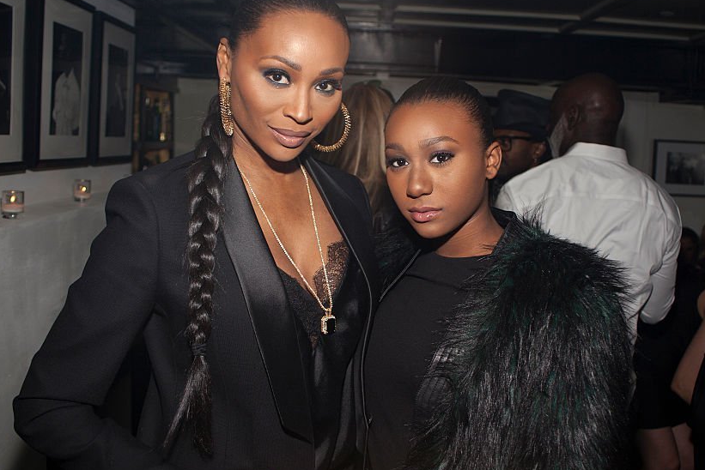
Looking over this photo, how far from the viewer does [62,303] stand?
2384 millimetres

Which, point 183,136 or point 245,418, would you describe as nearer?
point 245,418

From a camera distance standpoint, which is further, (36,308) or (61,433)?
(36,308)

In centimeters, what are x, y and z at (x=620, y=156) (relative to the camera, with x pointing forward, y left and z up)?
(267, -104, 30)

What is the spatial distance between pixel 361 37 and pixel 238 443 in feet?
14.3

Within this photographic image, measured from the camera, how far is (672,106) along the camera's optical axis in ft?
22.5

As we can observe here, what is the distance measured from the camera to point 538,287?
1.27 meters

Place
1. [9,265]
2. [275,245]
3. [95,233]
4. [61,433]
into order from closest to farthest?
[61,433] → [275,245] → [9,265] → [95,233]

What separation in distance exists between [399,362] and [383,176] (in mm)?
1101

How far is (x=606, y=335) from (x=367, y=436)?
534 millimetres

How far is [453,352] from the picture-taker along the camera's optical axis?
4.23 ft

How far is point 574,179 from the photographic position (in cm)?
255

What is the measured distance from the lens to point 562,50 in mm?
5203

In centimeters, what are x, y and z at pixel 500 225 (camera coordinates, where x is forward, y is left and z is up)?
(156, -34, 2)

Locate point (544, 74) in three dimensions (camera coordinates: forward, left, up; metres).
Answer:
(5.22, -1.46, 1.22)

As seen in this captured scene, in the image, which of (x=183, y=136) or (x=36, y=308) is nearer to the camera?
(x=36, y=308)

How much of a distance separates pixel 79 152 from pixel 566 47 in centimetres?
373

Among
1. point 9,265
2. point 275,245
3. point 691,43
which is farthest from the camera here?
point 691,43

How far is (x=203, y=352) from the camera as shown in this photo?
1.16 metres

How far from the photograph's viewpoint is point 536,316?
124cm

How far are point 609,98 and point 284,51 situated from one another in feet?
6.52

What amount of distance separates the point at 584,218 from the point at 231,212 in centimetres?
164

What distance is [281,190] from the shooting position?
1.43 m
